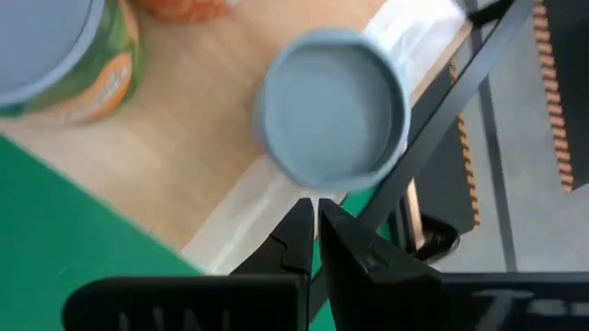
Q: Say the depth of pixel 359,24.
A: 15.7 centimeters or so.
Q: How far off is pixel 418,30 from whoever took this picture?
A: About 16.6 centimeters.
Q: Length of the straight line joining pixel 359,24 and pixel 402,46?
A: About 2.8 centimeters.
